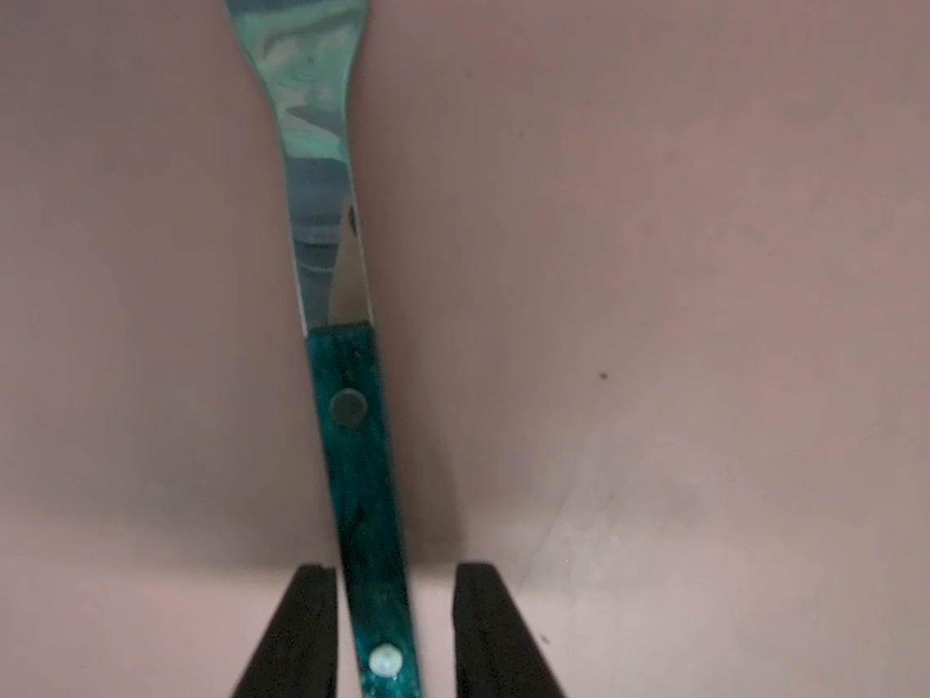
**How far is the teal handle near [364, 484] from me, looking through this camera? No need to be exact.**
10 centimeters

